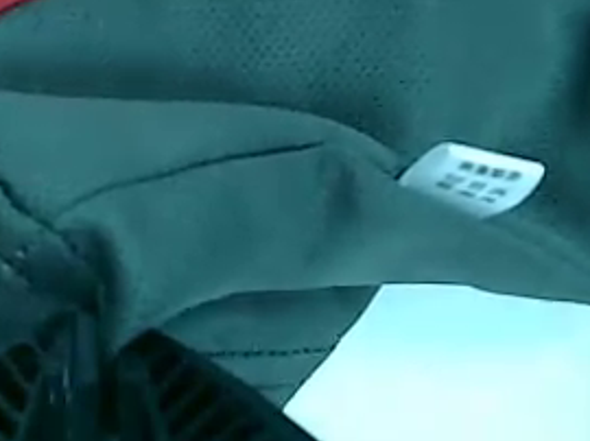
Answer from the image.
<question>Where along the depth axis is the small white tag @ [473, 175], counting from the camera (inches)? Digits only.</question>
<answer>6.3</answer>
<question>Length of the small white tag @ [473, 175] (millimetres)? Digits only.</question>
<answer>22</answer>
